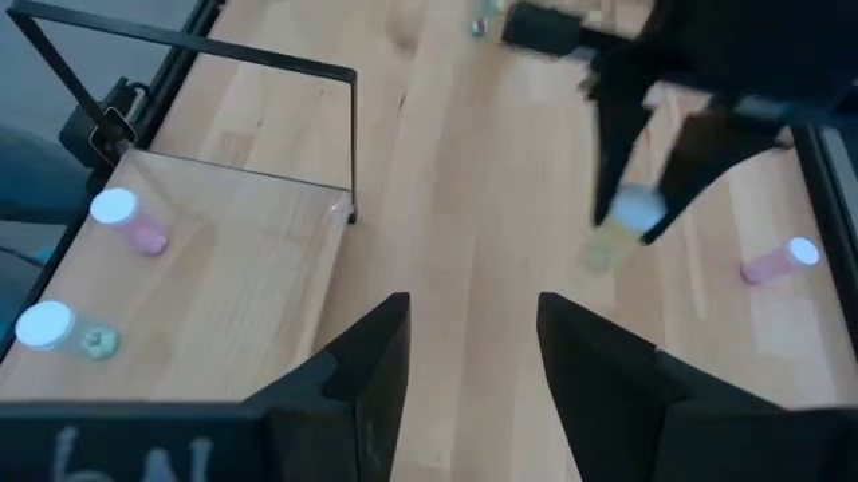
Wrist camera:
If you push the yellowish bottle at (638,209) sideways from its right side, as seen from the camera, does it move away from the gripper or toward the gripper? -> toward the gripper
To move the yellowish bottle at (638,209) toward the frame edge it is already nearest, should the wrist yaw left or right? -> left
Which is nearer to bumping into the bottom border of the picture: the small white-capped medicine bottle at (51,330) or the yellowish bottle at (638,209)? -> the small white-capped medicine bottle
